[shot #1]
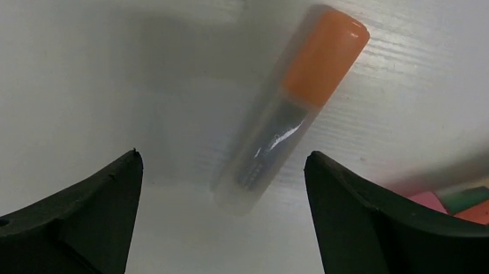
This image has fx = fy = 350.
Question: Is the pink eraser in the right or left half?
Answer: Right.

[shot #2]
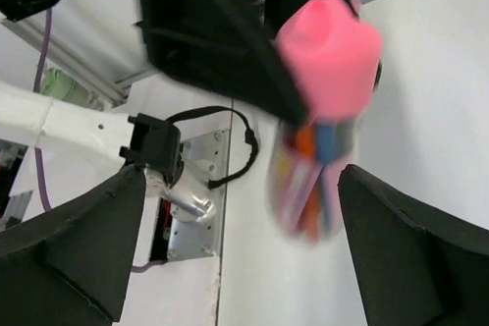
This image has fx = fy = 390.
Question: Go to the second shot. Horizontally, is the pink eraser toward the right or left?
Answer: Right.

